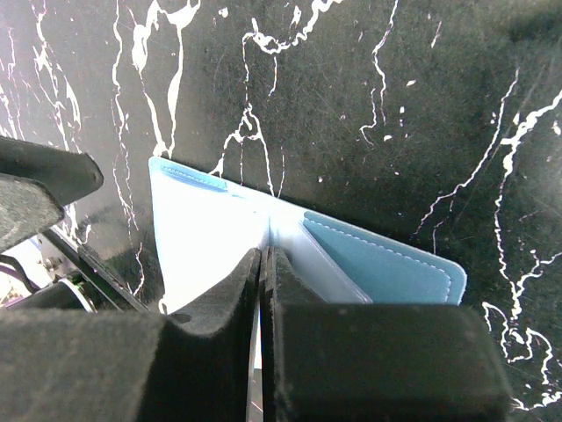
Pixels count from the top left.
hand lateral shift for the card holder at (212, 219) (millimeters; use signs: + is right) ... -24
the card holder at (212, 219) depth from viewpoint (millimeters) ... 161
